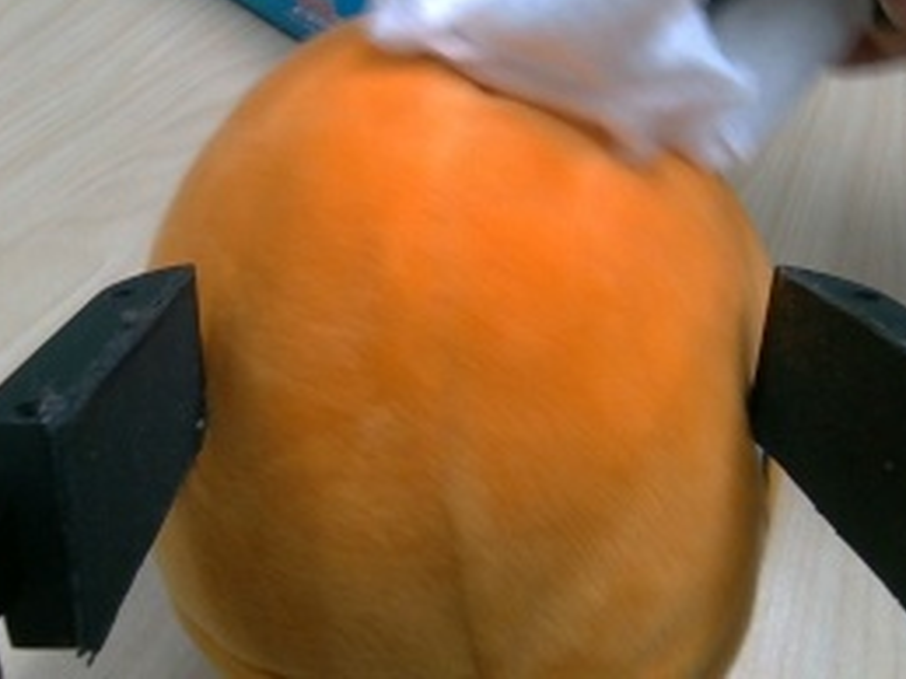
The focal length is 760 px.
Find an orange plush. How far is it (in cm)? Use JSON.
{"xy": [470, 502], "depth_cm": 8.0}
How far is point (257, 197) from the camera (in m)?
0.091
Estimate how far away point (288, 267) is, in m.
0.085
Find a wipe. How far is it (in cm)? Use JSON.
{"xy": [589, 33], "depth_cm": 10.0}
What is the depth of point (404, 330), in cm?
7.9
